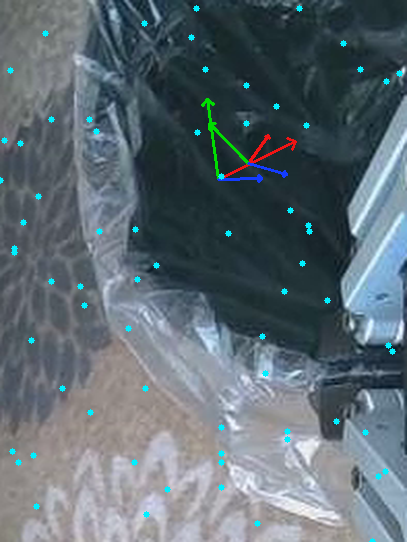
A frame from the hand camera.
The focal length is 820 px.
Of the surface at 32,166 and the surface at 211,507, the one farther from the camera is the surface at 32,166.
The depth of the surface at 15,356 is 85.3 centimetres.
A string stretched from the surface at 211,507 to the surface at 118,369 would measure 17.6 centimetres.
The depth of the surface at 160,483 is 64.3 centimetres.
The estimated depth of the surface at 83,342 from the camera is 77.3 centimetres.
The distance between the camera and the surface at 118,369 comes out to 72.5 centimetres.
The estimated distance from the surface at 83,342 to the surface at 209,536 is 25.4 centimetres.
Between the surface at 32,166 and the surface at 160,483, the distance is 43.9 centimetres.
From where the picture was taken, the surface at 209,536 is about 59.1 centimetres away.
